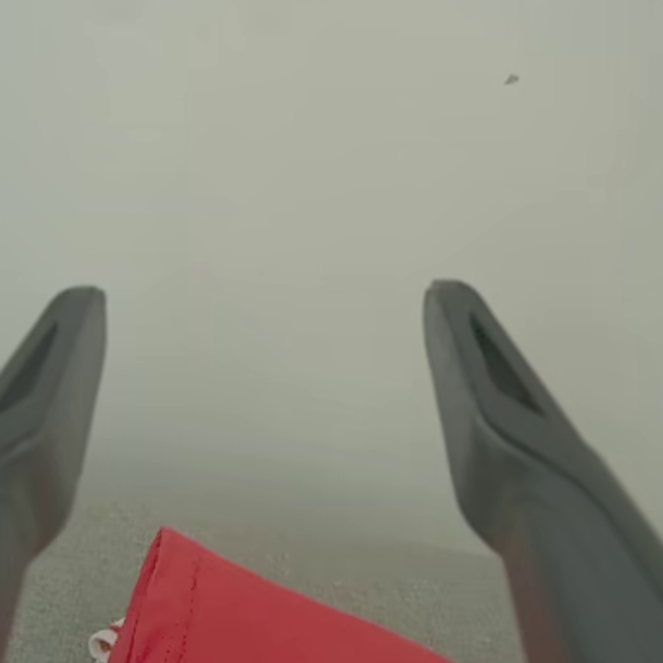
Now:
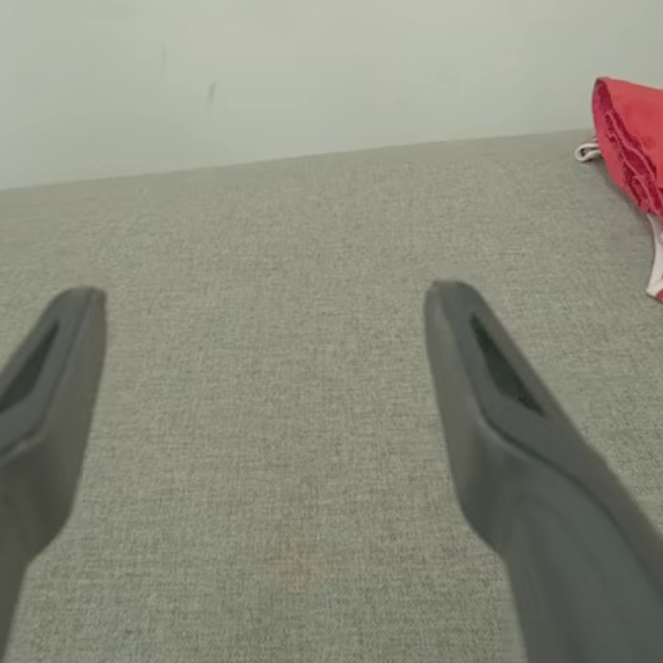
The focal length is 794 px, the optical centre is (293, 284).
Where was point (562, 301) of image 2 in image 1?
out of view
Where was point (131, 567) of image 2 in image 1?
out of view
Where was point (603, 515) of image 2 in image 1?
on the gripper
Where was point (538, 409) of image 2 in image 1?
on the gripper
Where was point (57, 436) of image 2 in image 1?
on the gripper
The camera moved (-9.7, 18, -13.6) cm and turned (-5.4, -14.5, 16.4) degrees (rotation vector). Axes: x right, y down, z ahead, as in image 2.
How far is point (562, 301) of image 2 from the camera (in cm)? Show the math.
Match in image 1: out of view, so can't triangulate
Estimated depth ≈ 31.5 cm
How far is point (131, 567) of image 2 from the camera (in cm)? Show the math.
Match in image 1: out of view, so can't triangulate
Estimated depth ≈ 23.9 cm
